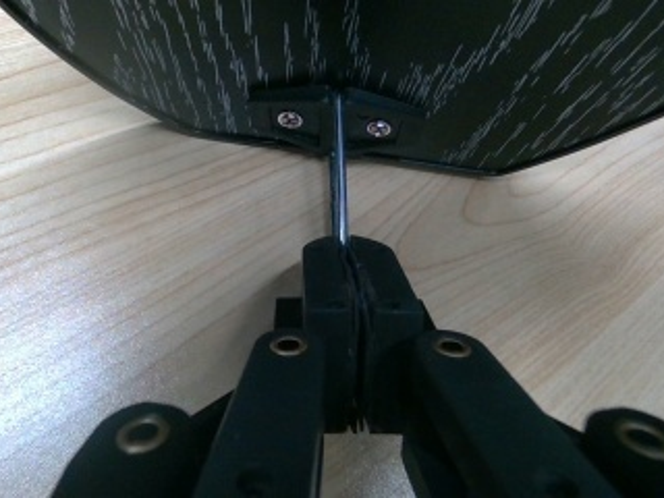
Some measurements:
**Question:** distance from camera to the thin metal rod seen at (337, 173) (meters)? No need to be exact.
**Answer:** 0.10

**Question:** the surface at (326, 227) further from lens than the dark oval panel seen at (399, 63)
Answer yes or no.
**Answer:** yes

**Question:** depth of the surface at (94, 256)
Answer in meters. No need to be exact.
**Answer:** 0.11

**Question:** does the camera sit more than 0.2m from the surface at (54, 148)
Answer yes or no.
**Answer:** no

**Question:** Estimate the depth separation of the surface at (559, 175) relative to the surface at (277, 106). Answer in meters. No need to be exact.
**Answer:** 0.06

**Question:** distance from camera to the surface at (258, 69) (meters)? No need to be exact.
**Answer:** 0.09

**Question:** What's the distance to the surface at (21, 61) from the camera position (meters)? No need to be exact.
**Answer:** 0.15

